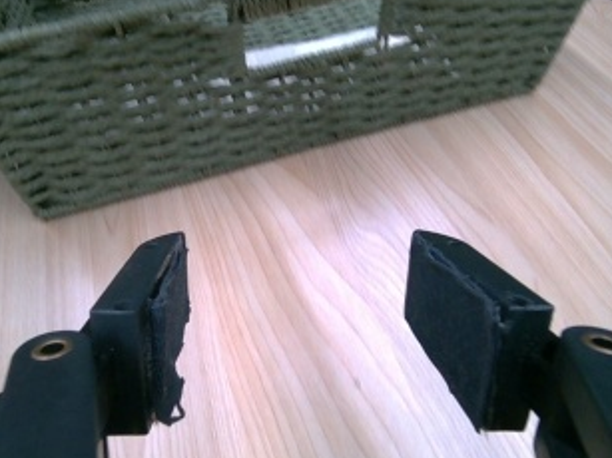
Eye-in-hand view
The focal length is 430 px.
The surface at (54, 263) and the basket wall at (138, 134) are 9.5 centimeters apart.
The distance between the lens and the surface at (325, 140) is 31.0 centimeters.
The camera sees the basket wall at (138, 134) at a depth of 24.3 centimeters.
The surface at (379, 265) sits 26.2 centimeters from the camera.
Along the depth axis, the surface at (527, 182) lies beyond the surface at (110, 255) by 5.1 centimeters.
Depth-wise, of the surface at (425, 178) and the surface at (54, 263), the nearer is the surface at (54, 263).
